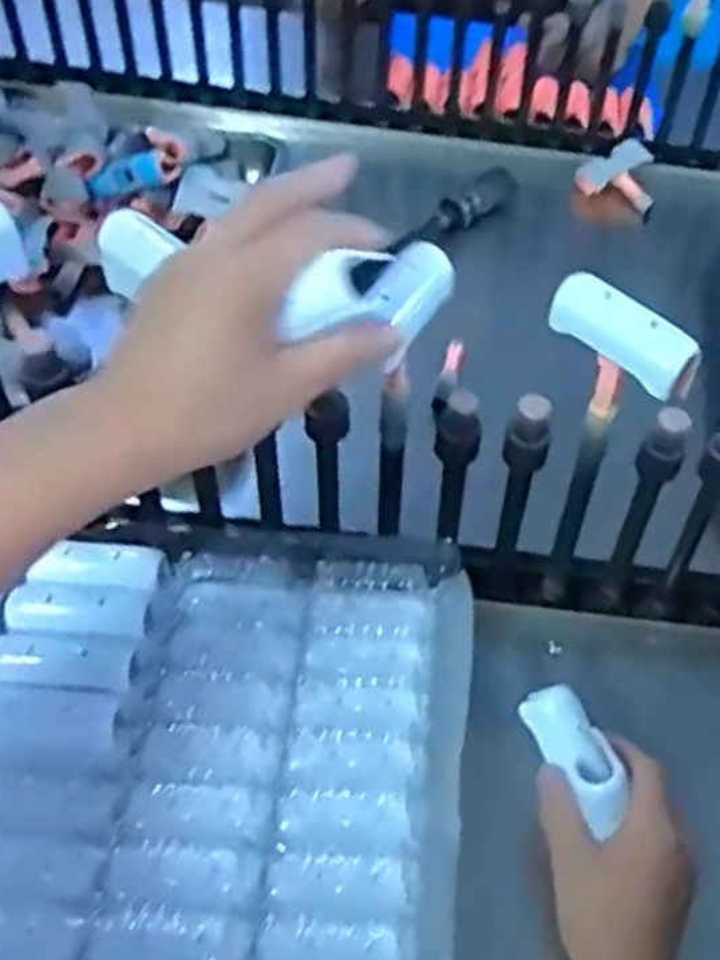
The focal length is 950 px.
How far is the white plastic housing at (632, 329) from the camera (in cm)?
46.8
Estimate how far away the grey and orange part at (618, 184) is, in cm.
100.5
